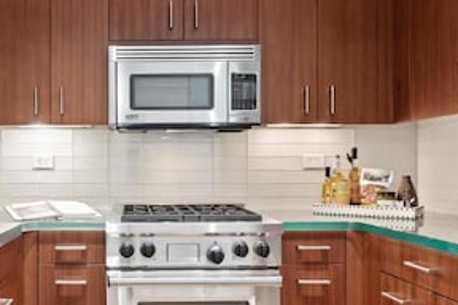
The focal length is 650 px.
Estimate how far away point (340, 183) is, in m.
3.146
